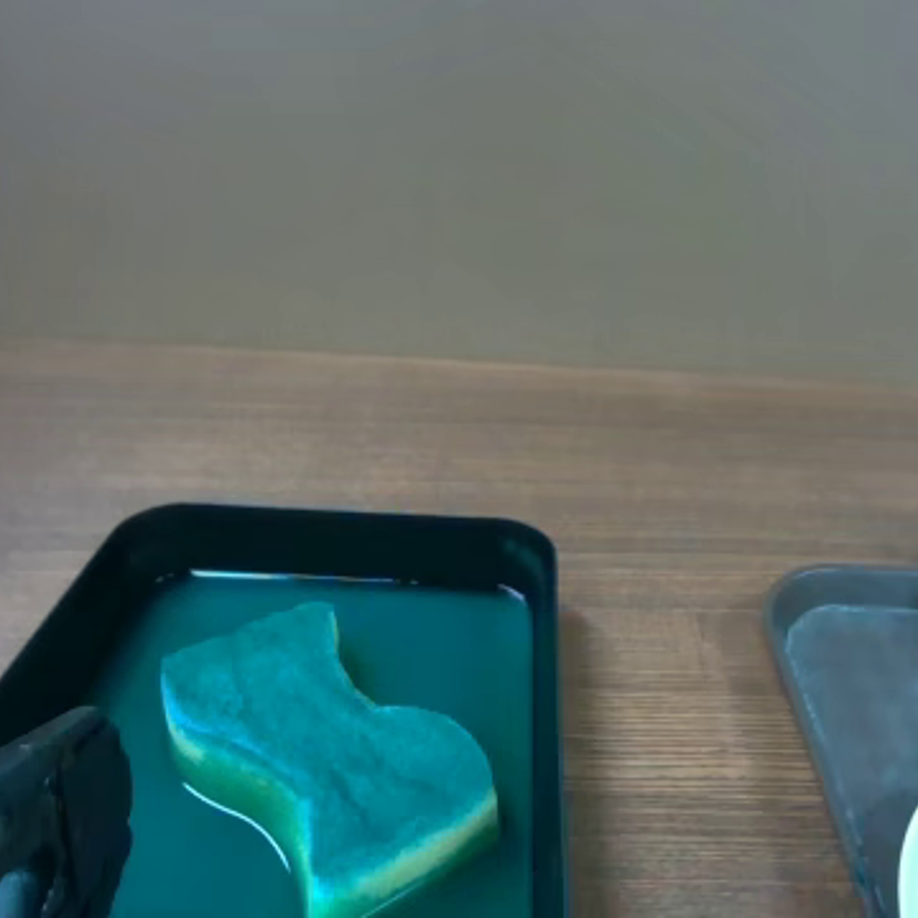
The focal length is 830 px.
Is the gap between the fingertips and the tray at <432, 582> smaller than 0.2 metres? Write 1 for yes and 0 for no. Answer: 0
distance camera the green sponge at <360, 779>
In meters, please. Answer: around 0.257 metres
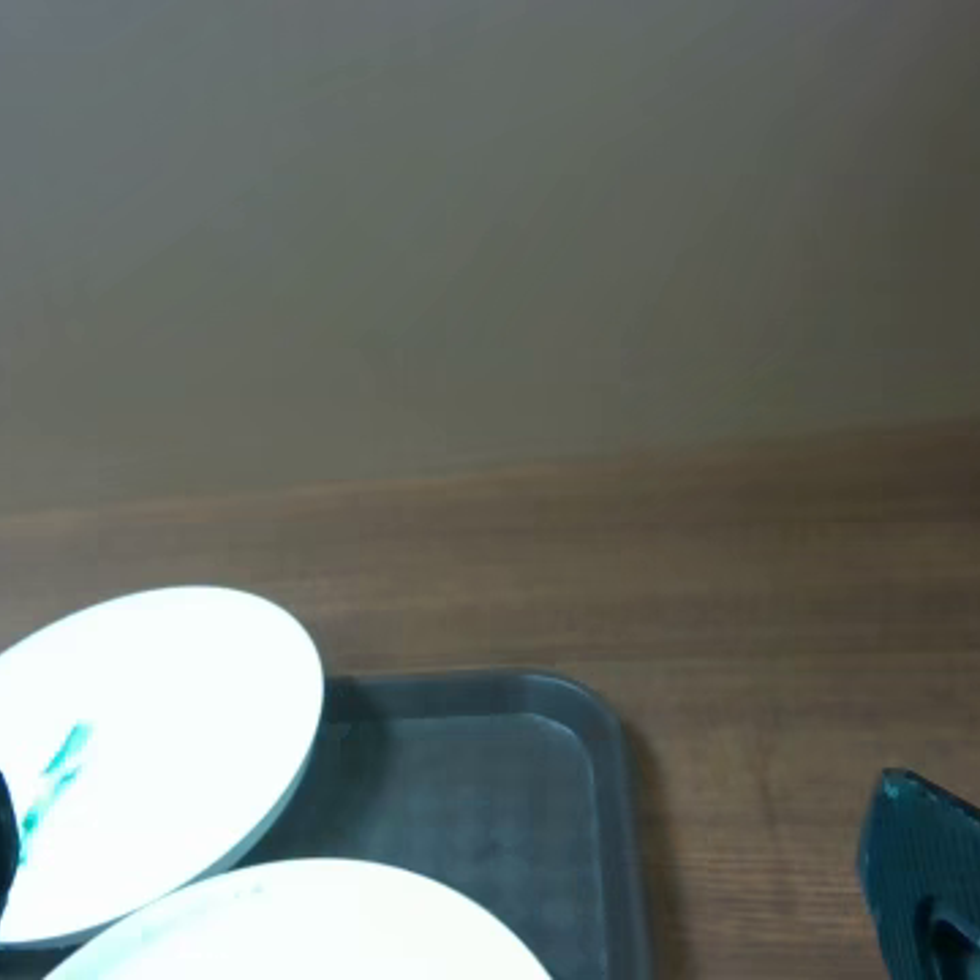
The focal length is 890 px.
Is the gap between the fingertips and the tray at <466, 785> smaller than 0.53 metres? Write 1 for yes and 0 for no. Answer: 1
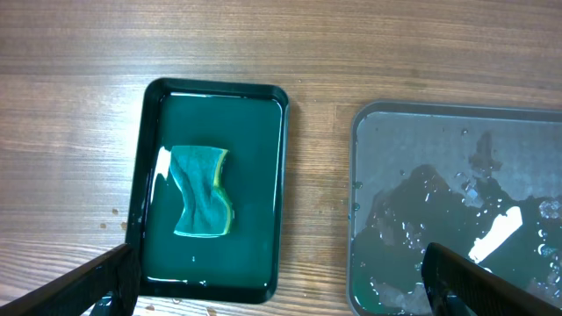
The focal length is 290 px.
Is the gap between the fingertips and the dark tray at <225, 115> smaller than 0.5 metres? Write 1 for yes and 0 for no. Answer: 1
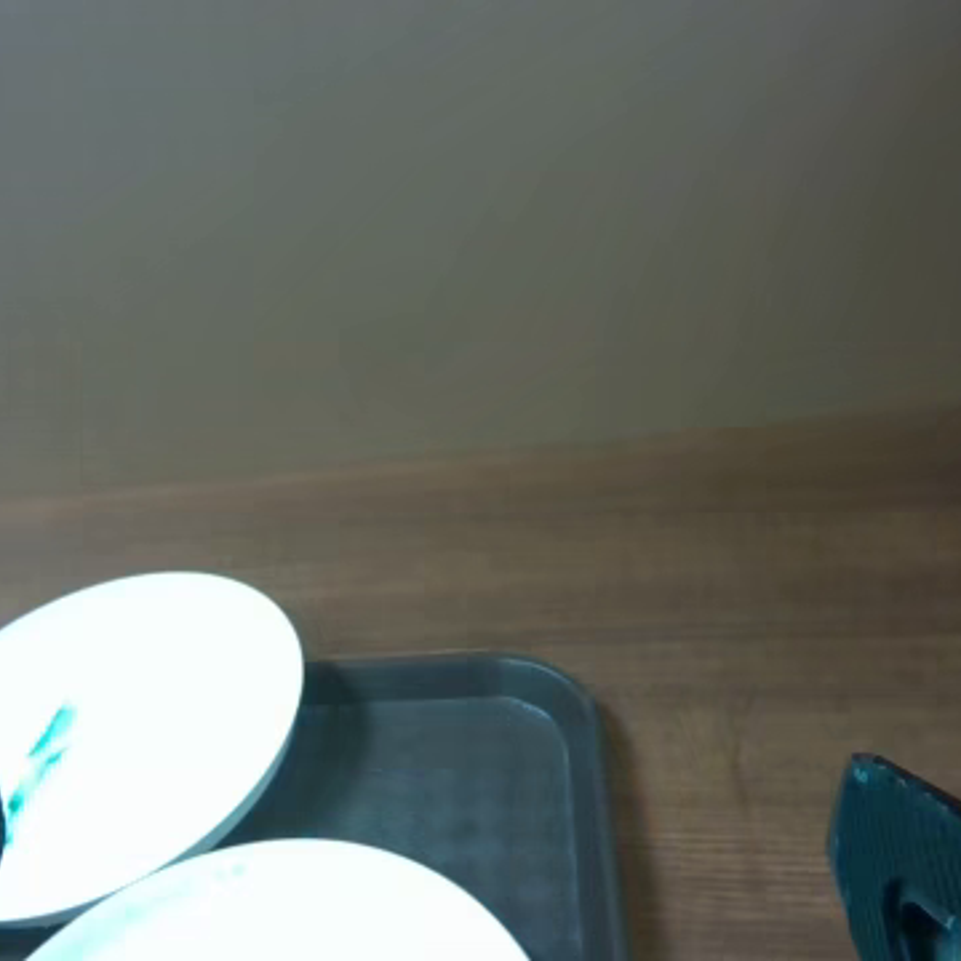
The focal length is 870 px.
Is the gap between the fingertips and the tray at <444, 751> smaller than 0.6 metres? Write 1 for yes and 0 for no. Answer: 1
